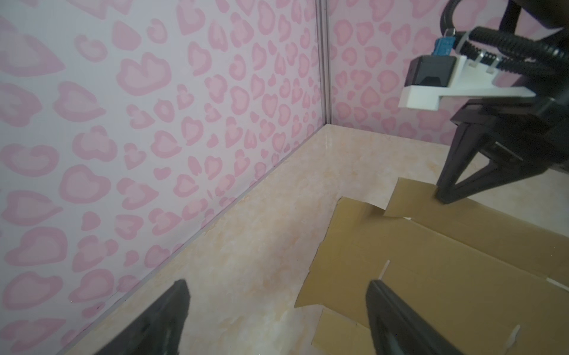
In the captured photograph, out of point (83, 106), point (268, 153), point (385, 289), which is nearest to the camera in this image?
point (385, 289)

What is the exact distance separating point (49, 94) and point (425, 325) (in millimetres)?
515

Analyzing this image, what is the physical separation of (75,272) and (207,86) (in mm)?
468

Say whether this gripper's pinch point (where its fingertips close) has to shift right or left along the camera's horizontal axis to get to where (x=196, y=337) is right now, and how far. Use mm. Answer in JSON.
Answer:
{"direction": "left", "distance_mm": 147}

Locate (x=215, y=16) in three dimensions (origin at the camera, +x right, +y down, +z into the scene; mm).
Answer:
(-143, -352, 466)

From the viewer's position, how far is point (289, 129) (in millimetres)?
758

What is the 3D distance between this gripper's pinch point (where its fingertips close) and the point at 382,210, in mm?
194

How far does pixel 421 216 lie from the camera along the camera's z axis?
9.20 inches

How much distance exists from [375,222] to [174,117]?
0.457 metres

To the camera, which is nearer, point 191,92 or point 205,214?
point 191,92

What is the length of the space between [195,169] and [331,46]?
0.641 metres

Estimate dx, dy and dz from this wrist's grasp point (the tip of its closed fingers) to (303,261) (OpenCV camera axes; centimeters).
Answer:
(5.9, 12.0, 34.0)

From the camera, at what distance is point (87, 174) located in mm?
378

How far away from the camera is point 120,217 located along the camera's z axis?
0.435 m

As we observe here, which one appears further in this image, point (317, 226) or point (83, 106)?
point (317, 226)

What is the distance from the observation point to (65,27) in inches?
12.35

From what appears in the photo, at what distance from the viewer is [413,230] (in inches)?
9.18

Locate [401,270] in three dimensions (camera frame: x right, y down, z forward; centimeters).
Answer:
(14.8, 10.3, 23.6)

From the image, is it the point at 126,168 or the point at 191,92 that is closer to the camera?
the point at 126,168

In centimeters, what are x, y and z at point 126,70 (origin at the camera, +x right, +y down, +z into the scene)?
(-28.7, -19.2, 38.0)

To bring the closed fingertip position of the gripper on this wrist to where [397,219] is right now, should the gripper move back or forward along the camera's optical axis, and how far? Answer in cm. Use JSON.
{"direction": "forward", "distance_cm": 14.2}

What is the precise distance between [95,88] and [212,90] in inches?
8.98

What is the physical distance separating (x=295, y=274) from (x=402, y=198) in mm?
273

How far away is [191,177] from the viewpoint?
0.528 meters

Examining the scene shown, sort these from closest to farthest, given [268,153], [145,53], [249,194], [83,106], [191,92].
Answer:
[83,106], [145,53], [191,92], [249,194], [268,153]

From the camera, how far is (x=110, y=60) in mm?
361

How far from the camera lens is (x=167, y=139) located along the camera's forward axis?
1.515ft
